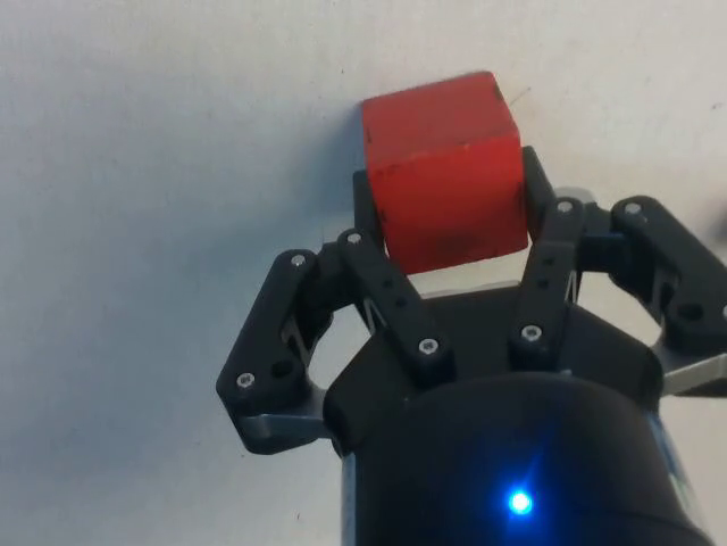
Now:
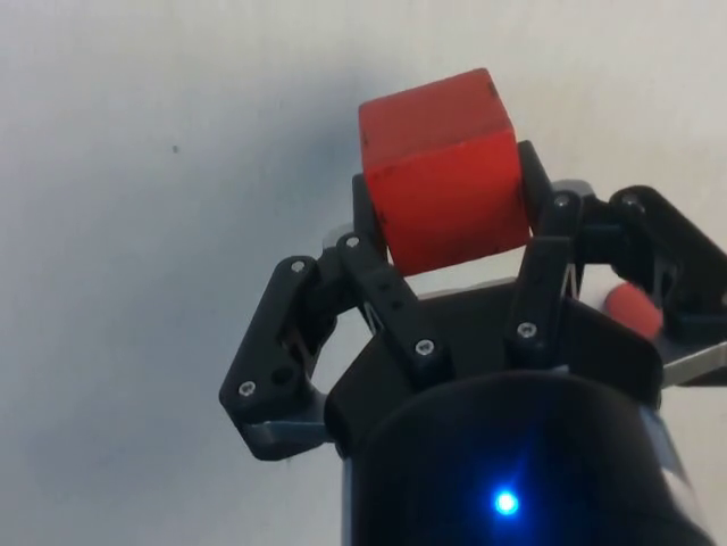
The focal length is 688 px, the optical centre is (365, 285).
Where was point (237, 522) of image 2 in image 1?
[211, 453]
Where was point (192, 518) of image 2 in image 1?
[152, 445]
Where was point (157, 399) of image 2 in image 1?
[116, 287]
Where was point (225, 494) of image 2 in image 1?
[199, 418]
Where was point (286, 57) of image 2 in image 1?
out of view
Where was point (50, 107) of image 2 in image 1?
out of view
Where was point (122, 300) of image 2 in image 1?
[72, 133]
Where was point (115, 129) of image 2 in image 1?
out of view
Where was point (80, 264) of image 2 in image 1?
[8, 65]
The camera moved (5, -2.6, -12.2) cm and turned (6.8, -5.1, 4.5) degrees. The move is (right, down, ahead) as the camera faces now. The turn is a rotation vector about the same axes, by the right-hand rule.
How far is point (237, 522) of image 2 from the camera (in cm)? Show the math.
In image 1: (211, 453)
Lens distortion: small
Corrected for the turn = (211, 453) rotated by (-6.8, 5.1, -4.5) degrees = (287, 549)
Parallax in x = 287 - 237 = 50 px
Pixels from centre = 287 - 365 = -78 px
Depth = (focal length × move right - pixels from centre × move ahead) / parallax = (688 × 5 - (-78) × (-12.2)) / 50 = (3440 - 951.6) / 50 = 2488.4 / 50 = 49.8 cm
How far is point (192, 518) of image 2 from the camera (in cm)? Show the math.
In image 1: (152, 445)
Lens distortion: small
Corrected for the turn = (152, 445) rotated by (-6.8, 5.1, -4.5) degrees = (227, 543)
Parallax in x = 227 - 192 = 35 px
Pixels from centre = 227 - 365 = -138 px
Depth = (focal length × move right - pixels from centre × move ahead) / parallax = (688 × 5 - (-138) × (-12.2)) / 35 = (3440 - 1683.6) / 35 = 1756.4 / 35 = 50.2 cm
